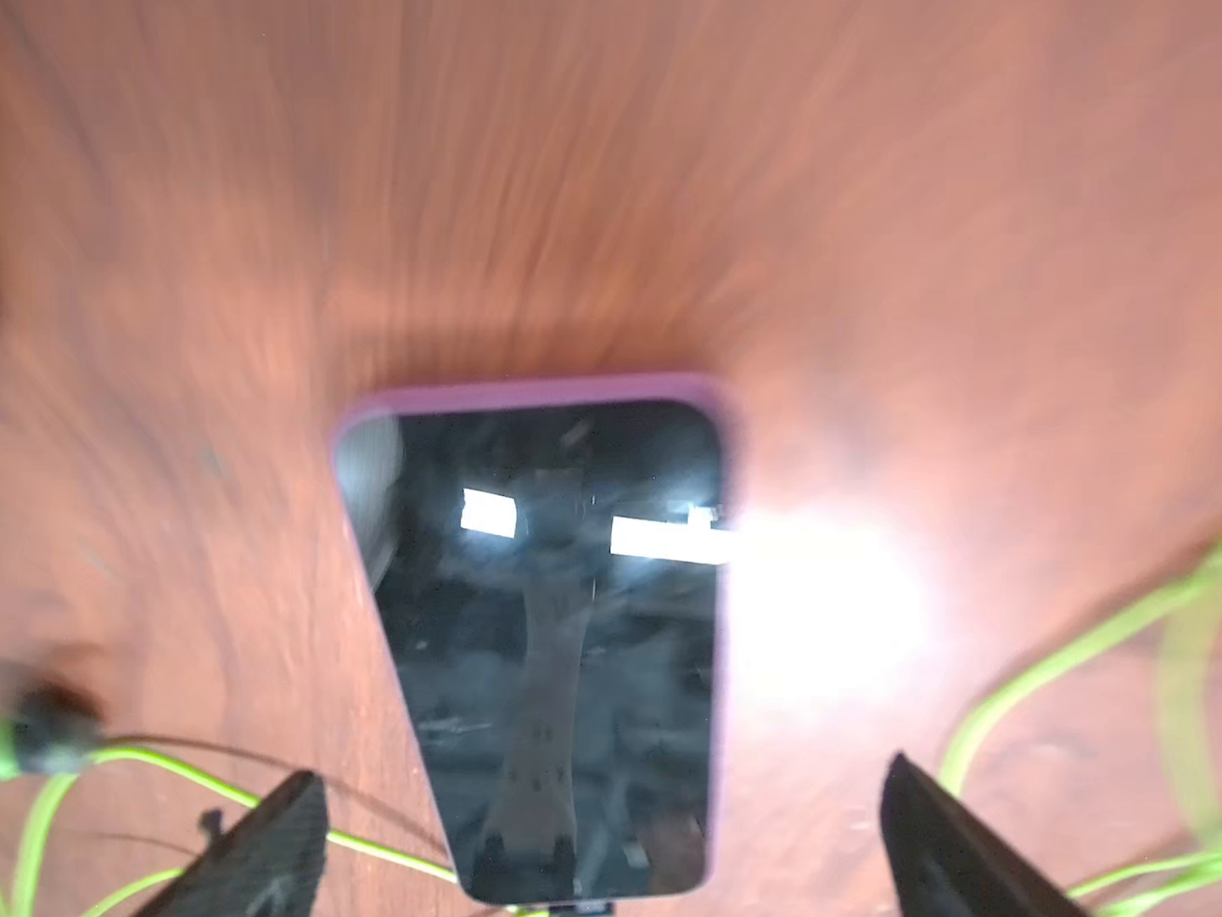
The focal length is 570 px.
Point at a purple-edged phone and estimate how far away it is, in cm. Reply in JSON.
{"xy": [532, 499], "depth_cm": 11.1}
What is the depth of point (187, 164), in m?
0.090
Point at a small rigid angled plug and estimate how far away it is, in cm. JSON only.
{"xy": [46, 739], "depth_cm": 12.8}
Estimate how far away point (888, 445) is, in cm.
11.4
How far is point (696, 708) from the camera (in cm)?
13.5
